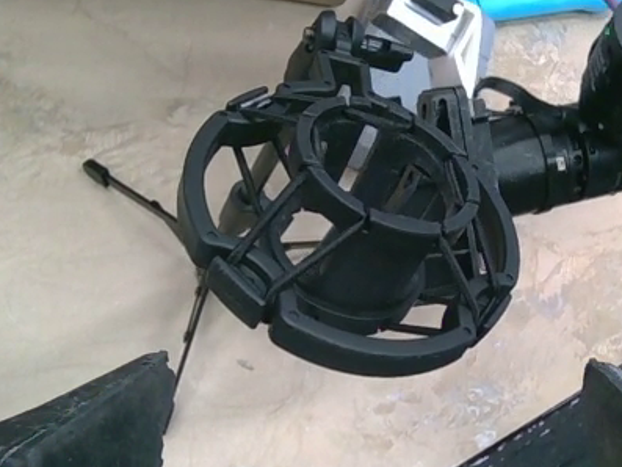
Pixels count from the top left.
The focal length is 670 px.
Input: Given the spot at (350,387) and the spot at (549,108), return the one closer to the camera.
Output: The spot at (549,108)
Input: Please tell me the depth of the spot at (130,52) as seen from the camera.
Output: 558 millimeters
Input: What distance separates the spot at (549,108) from the spot at (77,181)?
Output: 333 millimeters
Input: Can you see whether the spot at (182,339) or the spot at (578,384) is farther from the camera?
Output: The spot at (578,384)
